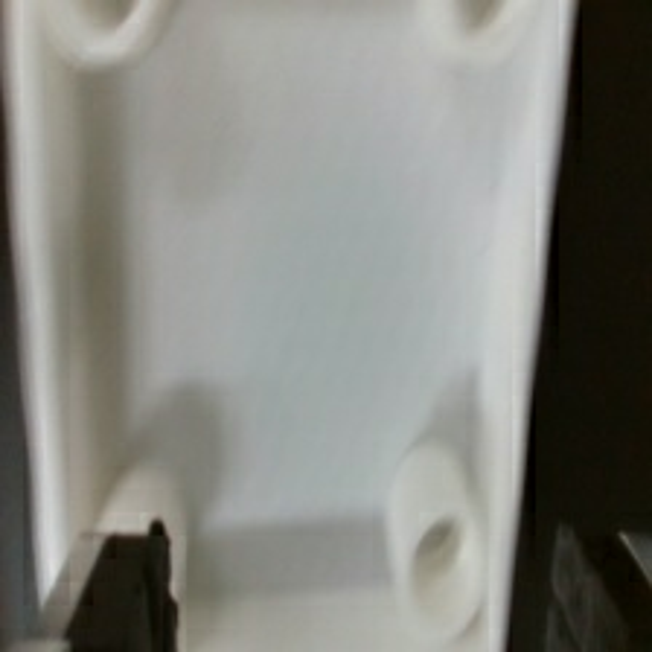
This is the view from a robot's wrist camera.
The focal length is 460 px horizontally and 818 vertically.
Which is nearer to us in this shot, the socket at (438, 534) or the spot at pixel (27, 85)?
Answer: the spot at pixel (27, 85)
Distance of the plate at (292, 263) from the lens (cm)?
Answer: 17.1 cm
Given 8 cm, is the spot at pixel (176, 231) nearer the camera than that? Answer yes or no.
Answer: no
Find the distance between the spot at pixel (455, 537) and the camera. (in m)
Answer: 0.190 m
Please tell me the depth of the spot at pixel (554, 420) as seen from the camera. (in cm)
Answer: 19.2 cm
